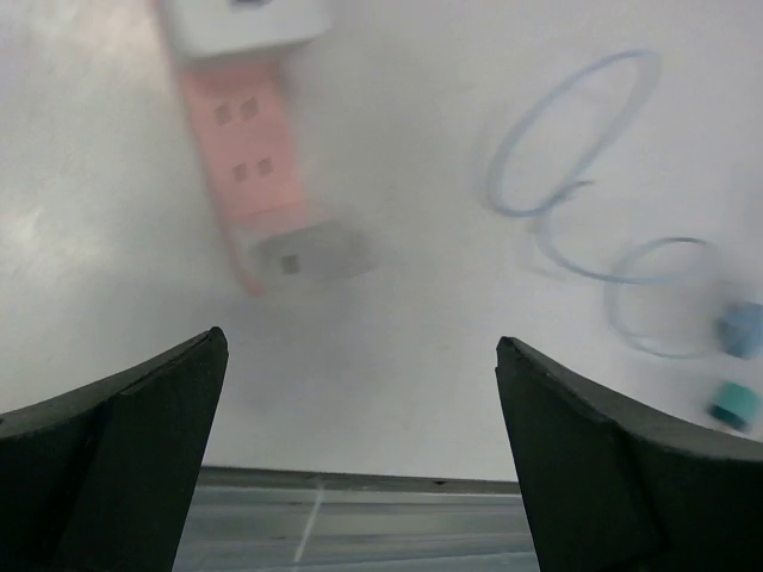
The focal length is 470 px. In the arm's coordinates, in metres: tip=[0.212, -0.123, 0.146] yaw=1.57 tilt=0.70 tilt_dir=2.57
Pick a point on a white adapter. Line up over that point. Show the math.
White adapter: pixel (208, 29)
Spot straight below the gripper: (271, 250)
Gap right in the image ≈ -0.031 m
Gap up in the image ≈ 0.100 m
Image right, in the arm's axes = (cos(yaw), sin(yaw)) = (cos(1.57), sin(1.57)) = (0.001, 1.000)
Image up, in the arm's axes = (-sin(yaw), cos(yaw)) = (-1.000, 0.001)
Move = gap right · image right + gap up · image up = -0.031 · (0.001, 1.000) + 0.100 · (-1.000, 0.001) = (-0.100, -0.031) m
New position = tip + move = (0.212, -0.123) + (-0.100, -0.031) = (0.112, -0.154) m
Distance to move = √((-0.100)² + (-0.031)²) = 0.105 m
Lined up before moving (within 0.02 m)? 0.105 ≥ 0.02, so no
